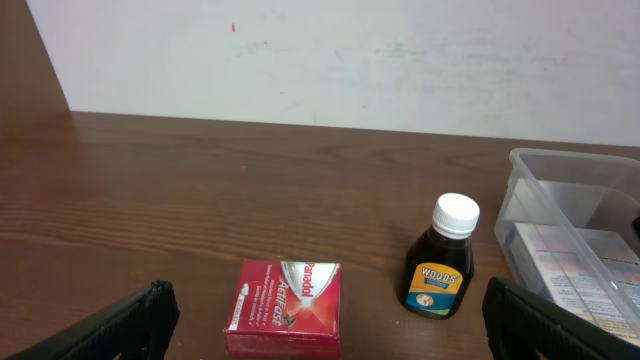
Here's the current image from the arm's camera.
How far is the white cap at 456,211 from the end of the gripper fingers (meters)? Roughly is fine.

0.16

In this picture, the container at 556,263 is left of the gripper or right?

right

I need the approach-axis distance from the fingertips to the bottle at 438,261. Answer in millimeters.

123

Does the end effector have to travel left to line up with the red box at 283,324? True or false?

true

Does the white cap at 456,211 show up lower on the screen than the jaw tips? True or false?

false

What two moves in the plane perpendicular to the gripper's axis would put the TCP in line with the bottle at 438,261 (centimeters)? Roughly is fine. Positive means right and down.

9, 9

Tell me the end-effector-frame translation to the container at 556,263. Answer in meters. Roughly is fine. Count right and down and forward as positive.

0.20, 0.11, 0.14

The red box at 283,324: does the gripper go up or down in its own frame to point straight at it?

down

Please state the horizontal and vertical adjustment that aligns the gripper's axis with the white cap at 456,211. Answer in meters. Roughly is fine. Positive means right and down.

0.10, 0.05

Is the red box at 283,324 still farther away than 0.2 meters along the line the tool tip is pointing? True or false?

false

